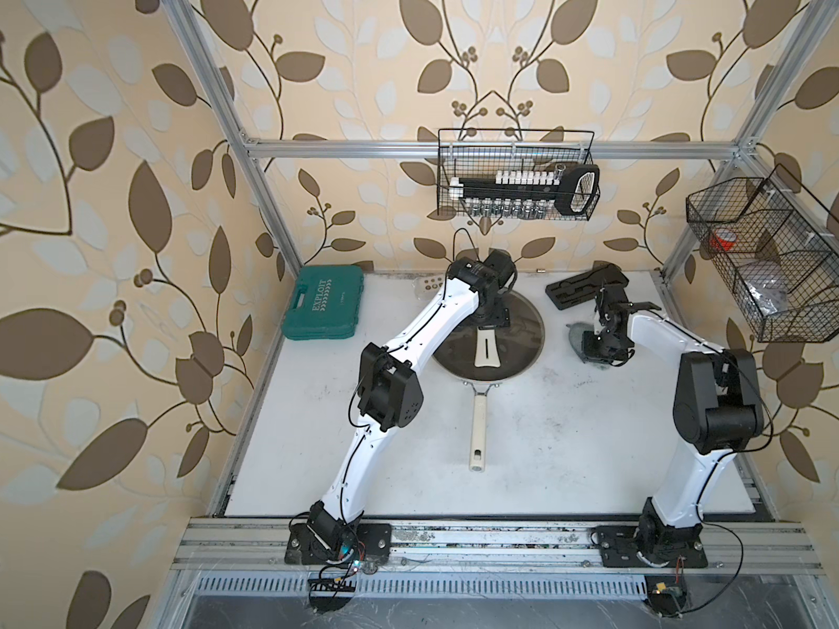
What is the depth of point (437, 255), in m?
1.21
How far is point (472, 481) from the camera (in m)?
0.83
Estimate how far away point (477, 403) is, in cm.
85.0
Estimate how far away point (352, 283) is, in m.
1.17
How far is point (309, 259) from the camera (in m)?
1.24
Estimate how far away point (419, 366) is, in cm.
58.4
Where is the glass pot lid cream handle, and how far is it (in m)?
(481, 354), 0.870 m
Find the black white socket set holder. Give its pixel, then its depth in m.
(511, 194), 0.872 m
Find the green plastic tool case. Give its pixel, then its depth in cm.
(328, 300), 109.2 cm
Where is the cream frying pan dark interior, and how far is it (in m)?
(480, 382), 0.910 m
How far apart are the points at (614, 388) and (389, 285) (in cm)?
72.0
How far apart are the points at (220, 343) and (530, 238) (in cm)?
86.1
